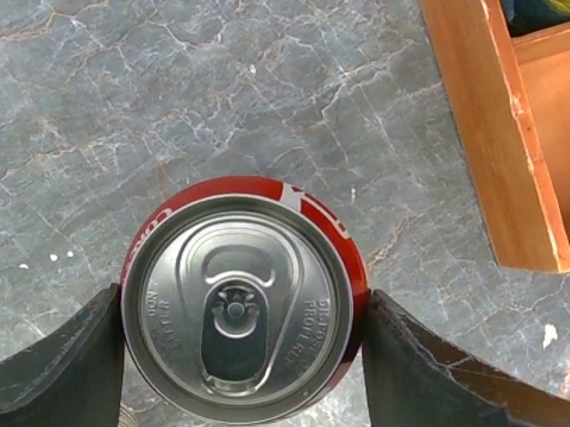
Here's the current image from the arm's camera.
Which has the larger distance to the camera, the upright red can at (238, 316) or pixel (53, 309)?
Pixel (53, 309).
When you look at this photo, can you tell me which of the two, pixel (482, 137) or pixel (263, 309), is positioned farther away from the camera that took it?
Pixel (482, 137).
Check whether the distance from the camera to pixel (380, 243) is below 390 millimetres. Yes or no?
Yes.
Estimate the camera's range to pixel (25, 18). Measure in mm. Roughly is fine.
237 millimetres.
Depth to pixel (203, 123), please. Measure in mm. Roughly is fine.
244 millimetres.
Estimate how far from the lens pixel (155, 152) is. Measure in mm. Roughly is fine.
241 millimetres.
What's the as-the-crow-flies distance from pixel (155, 152) to pixel (203, 123) in mm? Roughly is fine.
25 millimetres.
How far is pixel (25, 18) located from the upright red can at (238, 316) in mm? Roughly is fine.
185 millimetres.
